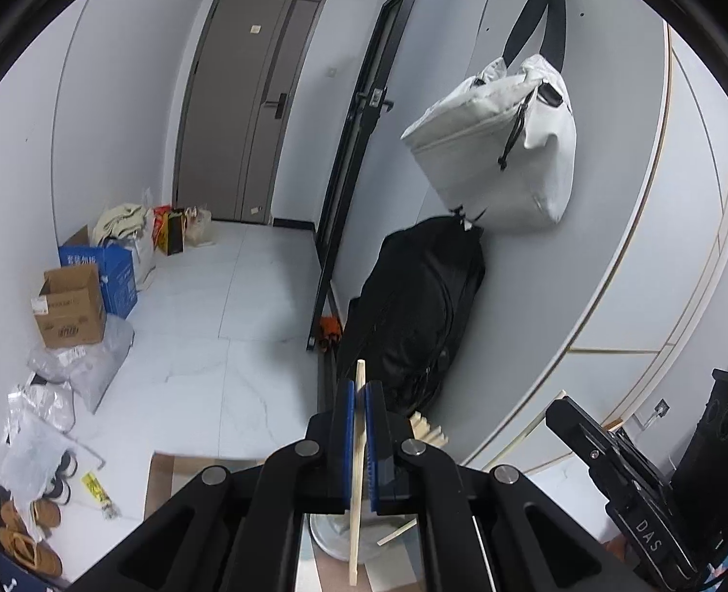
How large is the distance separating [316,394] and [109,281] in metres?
0.934

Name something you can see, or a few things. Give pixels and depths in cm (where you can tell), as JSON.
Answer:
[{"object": "grey door", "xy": [243, 107], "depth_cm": 177.6}, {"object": "cardboard box", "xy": [69, 308]}, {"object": "white bag", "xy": [497, 145], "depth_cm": 27.7}, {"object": "grey holder", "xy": [331, 531], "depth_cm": 25.4}, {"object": "pale wooden chopstick", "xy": [356, 475]}, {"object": "black bag", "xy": [415, 306], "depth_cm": 46.3}]

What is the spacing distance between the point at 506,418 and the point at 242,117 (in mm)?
2375

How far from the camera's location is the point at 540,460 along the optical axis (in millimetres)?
745

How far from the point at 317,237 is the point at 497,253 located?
1875 millimetres

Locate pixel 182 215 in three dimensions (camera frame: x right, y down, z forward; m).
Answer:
(-1.096, -0.507, 1.527)

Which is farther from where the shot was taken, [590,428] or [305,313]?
[305,313]

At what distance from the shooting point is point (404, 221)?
0.875 metres

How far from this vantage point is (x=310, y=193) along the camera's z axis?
2286 millimetres

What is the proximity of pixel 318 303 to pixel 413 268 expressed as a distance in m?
0.681

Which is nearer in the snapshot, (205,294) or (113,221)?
(113,221)

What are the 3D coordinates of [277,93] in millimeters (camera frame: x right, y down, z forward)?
(-624, -1517, 1781)

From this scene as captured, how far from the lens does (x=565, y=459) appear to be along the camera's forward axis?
0.986m

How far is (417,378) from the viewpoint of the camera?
1.653 ft

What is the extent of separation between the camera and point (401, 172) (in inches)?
36.03

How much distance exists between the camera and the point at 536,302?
0.387 meters

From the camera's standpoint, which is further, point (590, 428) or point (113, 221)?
point (113, 221)

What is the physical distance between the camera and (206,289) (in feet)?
4.501
